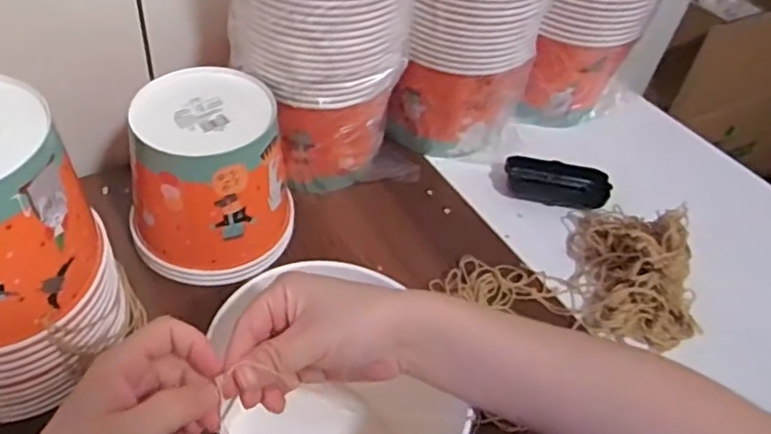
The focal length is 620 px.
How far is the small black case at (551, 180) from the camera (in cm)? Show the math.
Edges: (505, 176), (611, 192)
Physical size ≈ 12.2 cm
Apparent size = √((611 - 505)² + (192 - 176)²) = 107 px
Distance from the camera = focal length · physical size / apparent size = 620 · 12.2 / 107 = 70.7 cm
